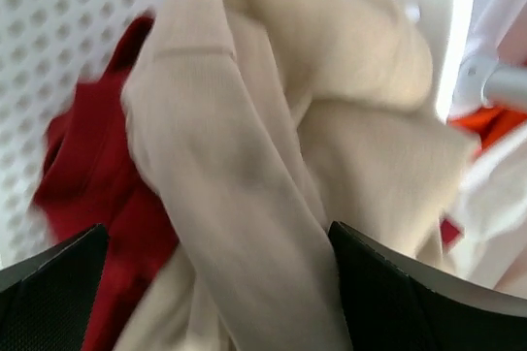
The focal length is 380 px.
In a horizontally flipped, selfie-style version of this photo, is the red garment located at (91, 171) on the right or left?
(A) right (B) left
Answer:
(A)
Suppose the red garment located at (91, 171) gets flicked horizontally so it crosses the whole picture before leaving. Does it go right or left?
(A) right (B) left
Answer:
(A)
